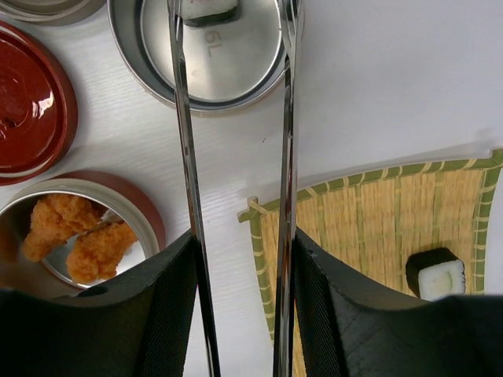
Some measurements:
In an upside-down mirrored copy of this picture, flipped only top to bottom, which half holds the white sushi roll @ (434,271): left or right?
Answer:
right
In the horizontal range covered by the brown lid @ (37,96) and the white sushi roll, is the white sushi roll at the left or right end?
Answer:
right
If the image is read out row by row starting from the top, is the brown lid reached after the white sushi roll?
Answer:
no
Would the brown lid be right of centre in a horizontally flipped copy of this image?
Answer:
yes
